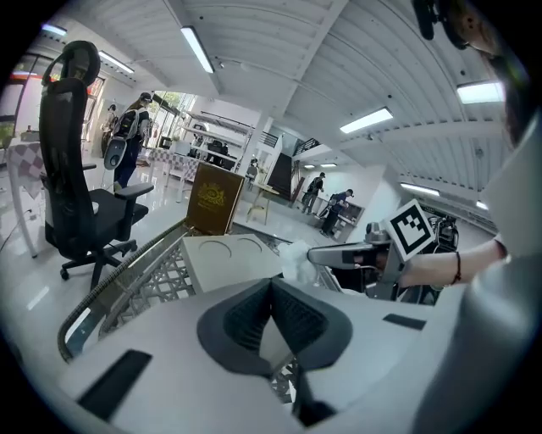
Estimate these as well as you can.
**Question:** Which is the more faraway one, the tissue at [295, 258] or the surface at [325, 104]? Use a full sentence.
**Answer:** Out of the tissue at [295, 258] and the surface at [325, 104], the one further from the camera is the surface at [325, 104].

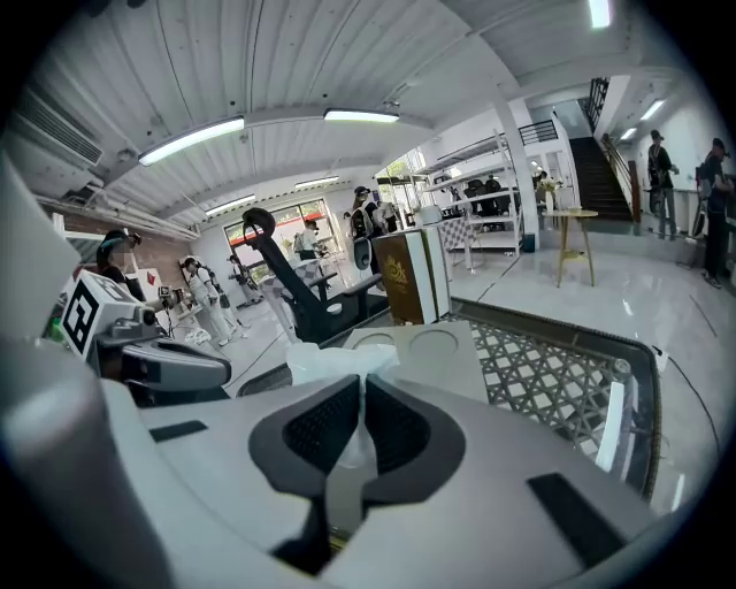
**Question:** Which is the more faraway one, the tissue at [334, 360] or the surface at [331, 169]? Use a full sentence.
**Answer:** Out of the tissue at [334, 360] and the surface at [331, 169], the one further from the camera is the surface at [331, 169].

